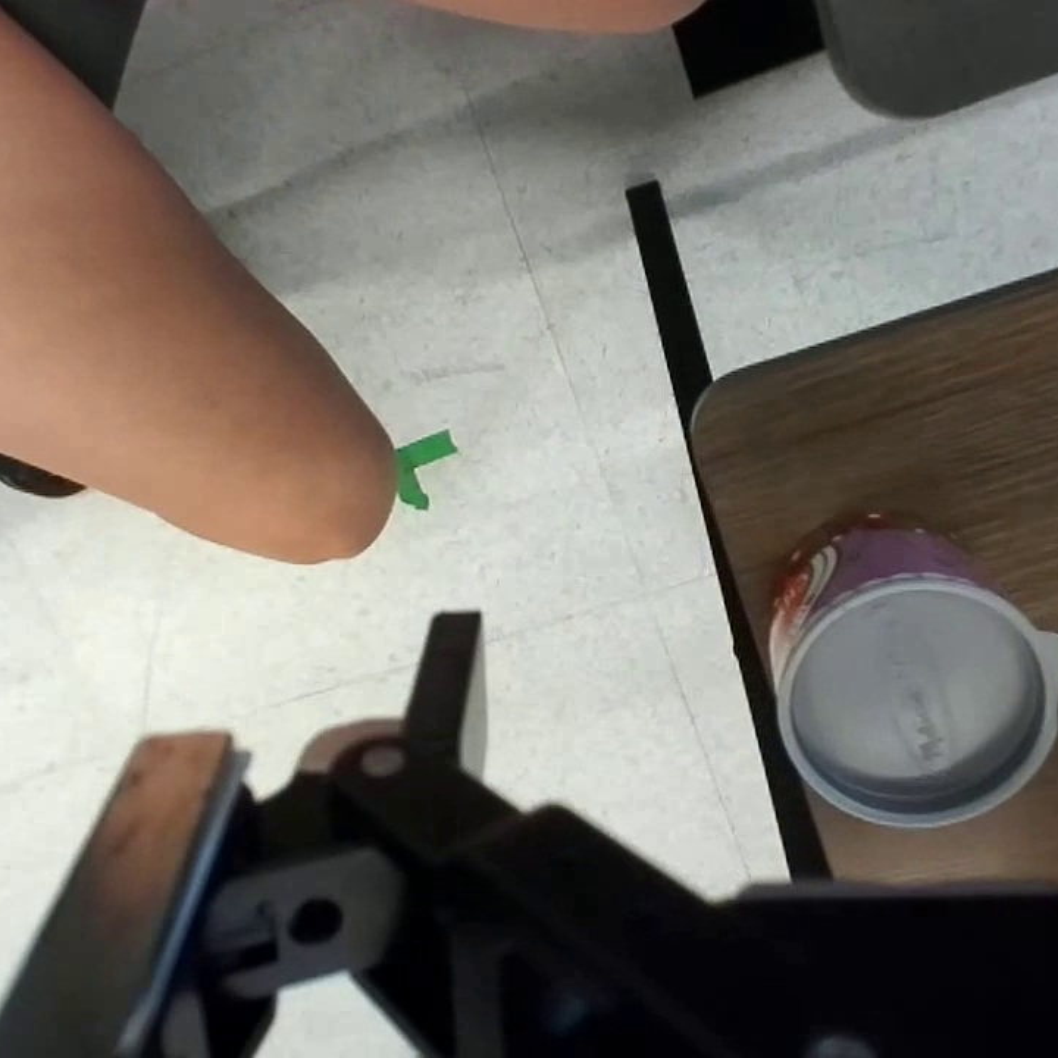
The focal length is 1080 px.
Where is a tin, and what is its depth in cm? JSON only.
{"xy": [920, 707], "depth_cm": 24.0}
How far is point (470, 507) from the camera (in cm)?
103.6
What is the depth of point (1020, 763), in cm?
23.6
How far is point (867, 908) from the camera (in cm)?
9.4
